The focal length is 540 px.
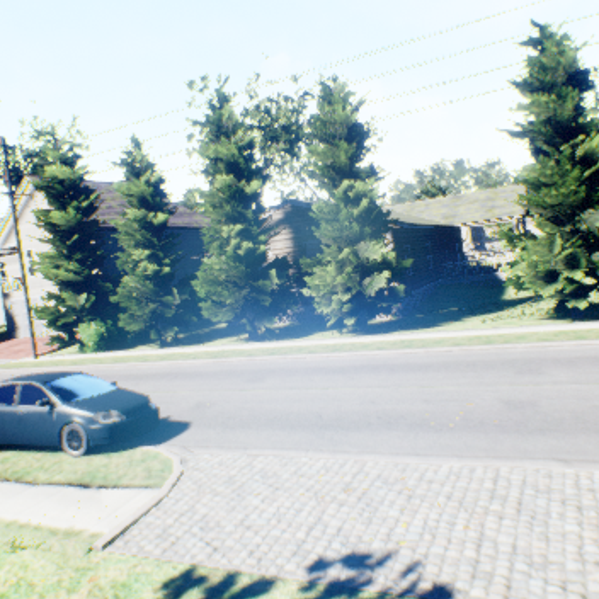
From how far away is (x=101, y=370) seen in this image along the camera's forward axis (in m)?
23.7

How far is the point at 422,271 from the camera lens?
31520 mm

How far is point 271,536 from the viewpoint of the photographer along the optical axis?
7.22 m

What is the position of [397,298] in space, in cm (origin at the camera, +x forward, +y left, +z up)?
(2298, -416, 7)

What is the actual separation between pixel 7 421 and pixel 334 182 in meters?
15.4

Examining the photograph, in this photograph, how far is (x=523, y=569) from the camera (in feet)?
19.0

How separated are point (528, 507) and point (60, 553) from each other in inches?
246

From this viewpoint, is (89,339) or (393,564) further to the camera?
(89,339)

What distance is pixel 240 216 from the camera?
2547cm

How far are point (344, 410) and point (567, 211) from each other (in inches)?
479

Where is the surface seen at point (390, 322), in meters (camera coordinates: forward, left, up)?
(26.09, -4.39, -1.07)

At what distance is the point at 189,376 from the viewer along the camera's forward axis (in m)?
19.2

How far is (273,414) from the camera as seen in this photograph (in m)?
13.0

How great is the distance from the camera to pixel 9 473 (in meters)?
11.1

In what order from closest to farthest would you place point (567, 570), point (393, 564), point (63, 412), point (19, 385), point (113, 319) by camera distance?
point (567, 570) < point (393, 564) < point (63, 412) < point (19, 385) < point (113, 319)

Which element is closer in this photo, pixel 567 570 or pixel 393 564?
pixel 567 570

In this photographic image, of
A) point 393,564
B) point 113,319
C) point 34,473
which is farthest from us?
point 113,319

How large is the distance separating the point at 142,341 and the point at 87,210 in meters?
8.06

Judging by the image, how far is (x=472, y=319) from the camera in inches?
930

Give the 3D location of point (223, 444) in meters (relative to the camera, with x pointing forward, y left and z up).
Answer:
(11.24, 1.53, -2.94)

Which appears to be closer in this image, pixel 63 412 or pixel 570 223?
pixel 63 412

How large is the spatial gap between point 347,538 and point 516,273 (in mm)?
15738

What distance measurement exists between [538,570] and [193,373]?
608 inches
